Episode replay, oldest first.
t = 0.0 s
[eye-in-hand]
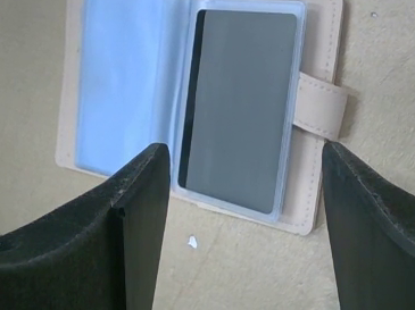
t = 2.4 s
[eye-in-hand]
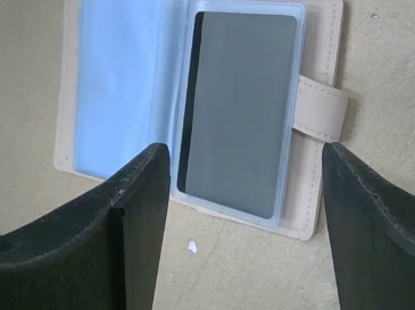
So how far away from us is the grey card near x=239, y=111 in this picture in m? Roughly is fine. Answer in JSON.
{"answer_m": 0.22}
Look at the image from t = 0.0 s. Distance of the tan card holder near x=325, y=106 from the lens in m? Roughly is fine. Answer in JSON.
{"answer_m": 0.20}
